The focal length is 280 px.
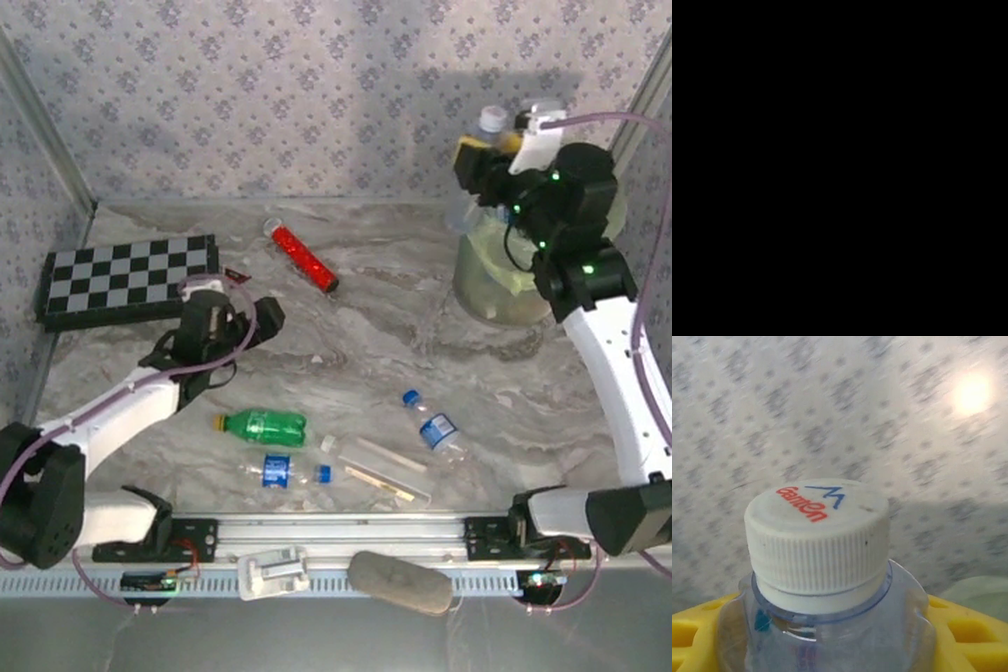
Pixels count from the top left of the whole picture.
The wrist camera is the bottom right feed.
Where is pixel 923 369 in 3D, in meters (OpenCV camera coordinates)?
(0.112, -0.183, 0.380)

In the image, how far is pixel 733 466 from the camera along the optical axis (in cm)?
53.3

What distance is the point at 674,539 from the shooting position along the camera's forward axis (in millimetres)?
690

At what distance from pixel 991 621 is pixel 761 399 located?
0.466m

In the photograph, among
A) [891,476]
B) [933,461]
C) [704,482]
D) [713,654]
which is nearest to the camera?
[713,654]

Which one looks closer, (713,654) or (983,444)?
(713,654)

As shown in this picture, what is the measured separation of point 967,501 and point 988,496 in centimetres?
3.0

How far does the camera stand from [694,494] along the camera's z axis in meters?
0.594

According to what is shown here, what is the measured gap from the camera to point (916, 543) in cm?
51.0

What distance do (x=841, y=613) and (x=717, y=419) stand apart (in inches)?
20.10

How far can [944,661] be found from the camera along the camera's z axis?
2.24 inches

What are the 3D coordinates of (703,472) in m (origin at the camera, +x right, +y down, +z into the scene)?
(-0.287, -0.065, 0.560)

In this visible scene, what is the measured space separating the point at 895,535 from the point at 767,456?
276 millimetres

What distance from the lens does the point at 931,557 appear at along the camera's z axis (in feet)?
1.693

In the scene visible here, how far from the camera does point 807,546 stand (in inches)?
2.53

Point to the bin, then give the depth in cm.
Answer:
[1002,596], 31.9 cm

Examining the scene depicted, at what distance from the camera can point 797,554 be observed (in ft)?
0.214

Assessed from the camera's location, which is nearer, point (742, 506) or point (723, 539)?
point (742, 506)
